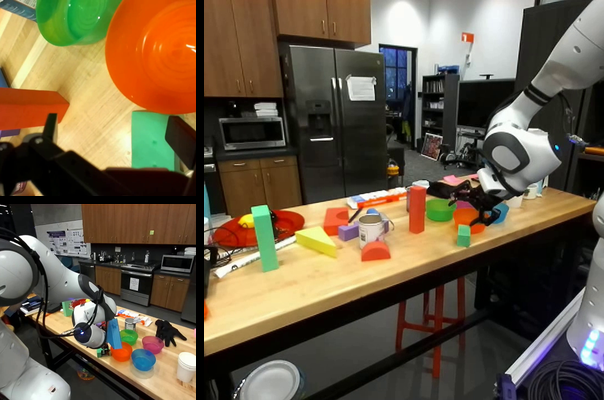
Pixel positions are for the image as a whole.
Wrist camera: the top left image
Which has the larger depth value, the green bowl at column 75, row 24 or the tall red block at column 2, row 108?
The green bowl
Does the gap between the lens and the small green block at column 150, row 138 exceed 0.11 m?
Yes
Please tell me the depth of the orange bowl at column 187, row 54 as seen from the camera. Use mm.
197 mm
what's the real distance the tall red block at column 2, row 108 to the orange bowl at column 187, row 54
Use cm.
18.8 cm
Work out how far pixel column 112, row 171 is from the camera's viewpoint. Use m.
0.094 m
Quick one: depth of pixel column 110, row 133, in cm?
24.8 cm
